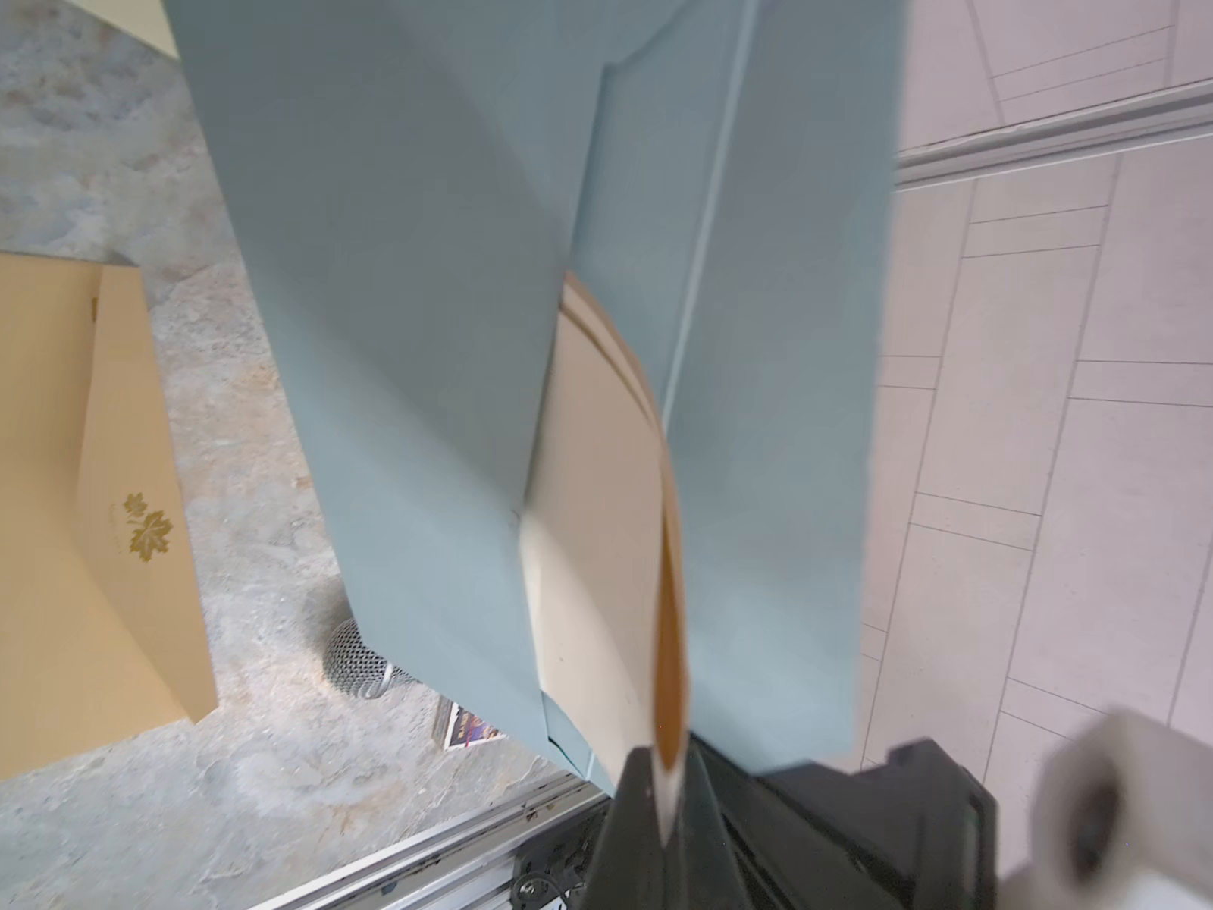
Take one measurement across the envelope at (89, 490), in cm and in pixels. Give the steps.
True size: about 22.1 cm
Edges: (89, 263), (89, 749)
Apparent size = 749 - 263 = 486 px
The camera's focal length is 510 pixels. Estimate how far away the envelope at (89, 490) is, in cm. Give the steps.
Distance from the camera = focal length * true size / apparent size = 510 * 22.1 / 486 = 23.2 cm
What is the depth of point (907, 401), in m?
0.639
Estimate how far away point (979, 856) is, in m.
0.136
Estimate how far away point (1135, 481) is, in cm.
49.8
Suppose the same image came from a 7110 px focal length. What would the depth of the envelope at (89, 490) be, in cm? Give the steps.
Distance from the camera = focal length * true size / apparent size = 7110 * 22.1 / 486 = 323.3 cm
